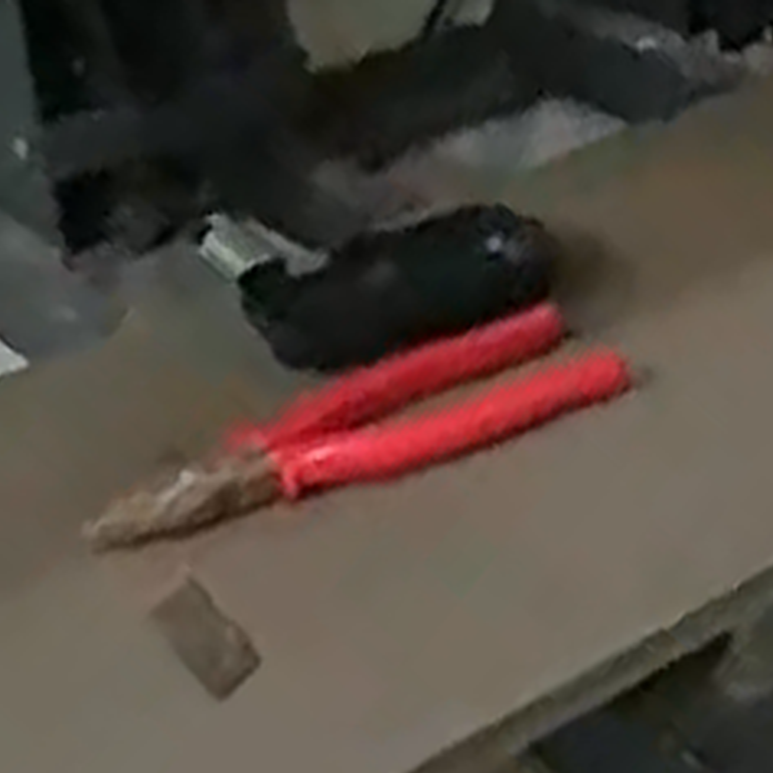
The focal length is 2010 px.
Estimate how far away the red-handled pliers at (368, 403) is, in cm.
65.0
